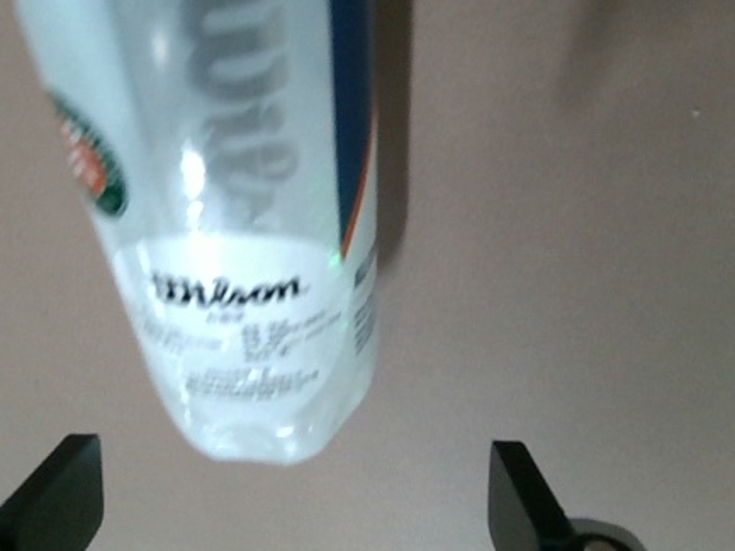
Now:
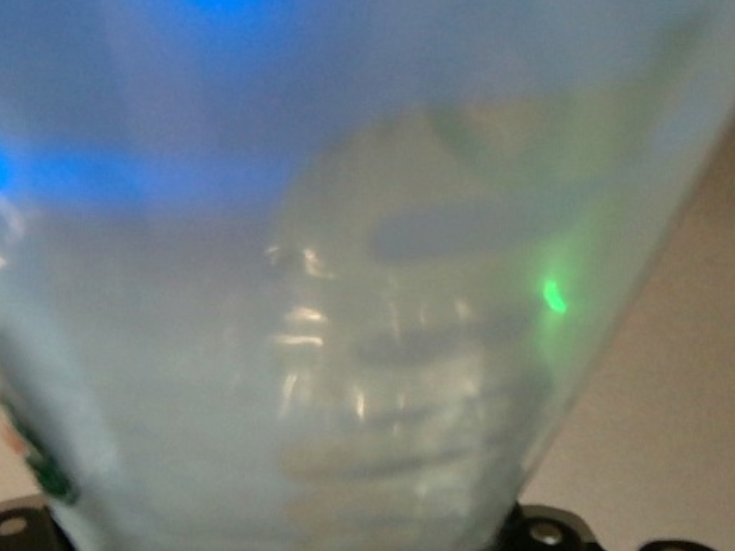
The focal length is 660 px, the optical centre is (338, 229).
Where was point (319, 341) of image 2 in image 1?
hidden
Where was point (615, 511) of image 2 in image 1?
[453, 346]
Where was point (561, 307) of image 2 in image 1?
hidden
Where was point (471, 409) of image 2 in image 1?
hidden
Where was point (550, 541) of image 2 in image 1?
on the gripper
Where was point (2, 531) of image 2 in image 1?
on the gripper
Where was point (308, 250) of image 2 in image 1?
hidden
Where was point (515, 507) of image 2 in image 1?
on the gripper
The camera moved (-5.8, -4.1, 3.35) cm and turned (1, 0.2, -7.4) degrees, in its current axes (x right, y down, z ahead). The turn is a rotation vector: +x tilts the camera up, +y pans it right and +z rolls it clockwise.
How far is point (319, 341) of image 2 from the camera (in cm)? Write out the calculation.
In image 1: hidden, so can't triangulate
Depth by eye ≈ 17.9 cm
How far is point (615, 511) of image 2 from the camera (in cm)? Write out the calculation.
In image 1: (453, 346)
Lens distortion: small
Corrected for the turn = (453, 346) rotated by (-1, -0.2, 7.4) degrees = (434, 372)
Disparity in x = 434 − 615 = -181 px
Pixels from centre = 434 − 338 = 96 px
Depth = (focal length × move right − pixels from centre × move ahead) ÷ disparity = (660 × (-5.8) − 96 × 3.35) ÷ (-181) = (-3828 − 321.6) ÷ (-181) = -4149.6 ÷ (-181) = 22.9 cm
